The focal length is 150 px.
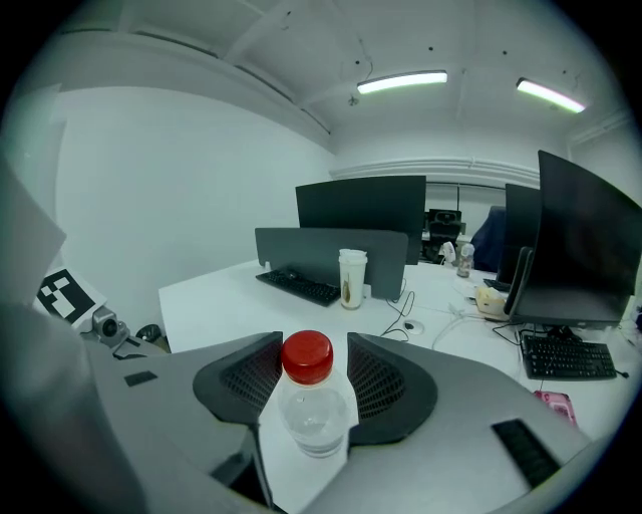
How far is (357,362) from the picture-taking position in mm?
91

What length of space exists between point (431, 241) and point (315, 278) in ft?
7.60

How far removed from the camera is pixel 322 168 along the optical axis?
8.597 feet

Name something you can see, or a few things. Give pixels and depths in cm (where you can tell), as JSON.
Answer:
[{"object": "red cap", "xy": [306, 356], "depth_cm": 9.4}, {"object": "bottle", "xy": [306, 413]}]

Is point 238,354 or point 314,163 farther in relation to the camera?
point 314,163

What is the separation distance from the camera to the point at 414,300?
515mm

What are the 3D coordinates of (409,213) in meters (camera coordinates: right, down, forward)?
(0.347, -0.175, 0.519)

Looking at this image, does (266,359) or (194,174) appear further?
(194,174)

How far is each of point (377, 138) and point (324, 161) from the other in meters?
1.14

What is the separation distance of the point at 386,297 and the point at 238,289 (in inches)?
24.99

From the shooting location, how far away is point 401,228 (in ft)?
1.81

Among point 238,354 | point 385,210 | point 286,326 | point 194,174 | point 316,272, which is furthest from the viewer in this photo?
point 194,174

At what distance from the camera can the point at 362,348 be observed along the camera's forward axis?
0.281ft

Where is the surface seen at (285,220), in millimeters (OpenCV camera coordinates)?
(-479, -547, 2087)

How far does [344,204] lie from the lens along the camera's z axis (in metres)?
0.64

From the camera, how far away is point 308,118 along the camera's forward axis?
2.22 meters

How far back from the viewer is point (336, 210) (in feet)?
2.19

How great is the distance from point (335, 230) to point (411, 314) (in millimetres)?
399
